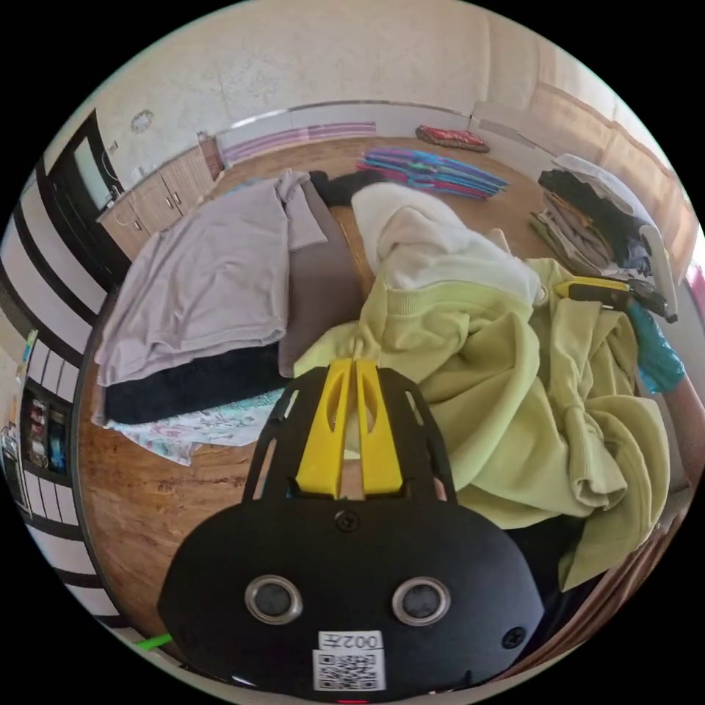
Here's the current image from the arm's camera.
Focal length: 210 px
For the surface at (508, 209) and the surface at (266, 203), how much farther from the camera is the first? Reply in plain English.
The surface at (508, 209) sits 10.3 cm further back.
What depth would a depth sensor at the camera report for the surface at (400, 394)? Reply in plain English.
That's 9.3 cm.
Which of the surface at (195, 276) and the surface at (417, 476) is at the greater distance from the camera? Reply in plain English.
I think the surface at (195, 276).
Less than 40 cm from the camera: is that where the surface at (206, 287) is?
yes
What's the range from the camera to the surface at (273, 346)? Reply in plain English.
Approximately 23.3 cm.
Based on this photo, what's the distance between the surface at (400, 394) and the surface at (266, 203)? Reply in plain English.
Roughly 48.3 cm in a straight line.
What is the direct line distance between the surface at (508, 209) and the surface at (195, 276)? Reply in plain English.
85.5 cm or so.
